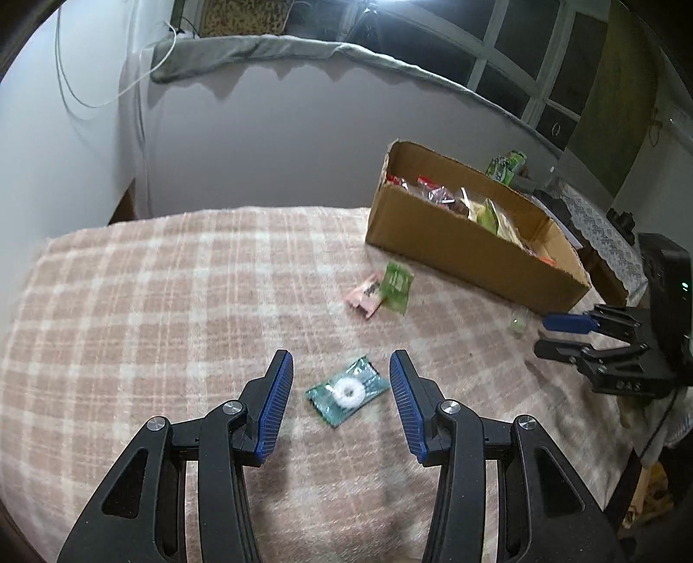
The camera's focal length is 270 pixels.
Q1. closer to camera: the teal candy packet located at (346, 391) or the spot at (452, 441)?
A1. The spot at (452, 441)

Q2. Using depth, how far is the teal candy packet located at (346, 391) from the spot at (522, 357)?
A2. 166mm

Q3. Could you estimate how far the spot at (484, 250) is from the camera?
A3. 203mm

